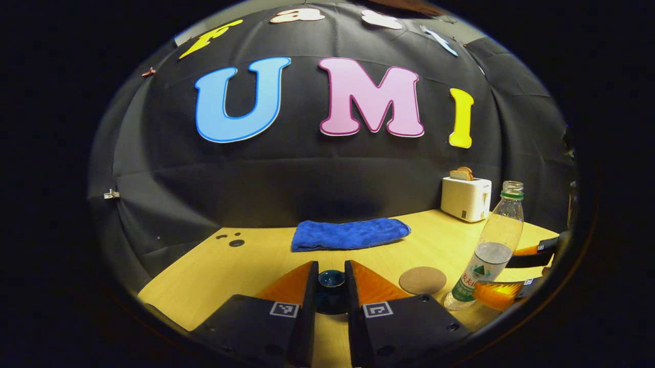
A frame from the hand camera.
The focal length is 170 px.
**How much further away from here is the round brown coaster @ (422, 280) than the dark blue teacup lid @ (331, 278)? In cm, please.**
Roughly 10.1 centimetres.

**camera distance: point (266, 274) less than the folded blue towel @ (350, 234)? (Y/N)**
Y.

**What's the additional depth of point (218, 213) compared with the pale wooden tabletop @ (256, 260)? In cm, please.**
Roughly 16.3 centimetres.

**What's the depth of the white toaster @ (465, 198) in this frame? In cm, please.**
Roughly 42.8 centimetres.

**How much farther than point (247, 272) is point (333, 66) from the camera? In cm, please.**
Roughly 7.8 centimetres.

**I want to know how far the dark blue teacup lid @ (331, 278) is from the round brown coaster @ (422, 280). In cm, please.**
Roughly 22.7 centimetres.

**what is distance of point (330, 277) to the camera
In cm, please.**
Roughly 11.8 centimetres.

**For this image, determine the depth of point (319, 182). In cm, please.**
Roughly 50.1 centimetres.

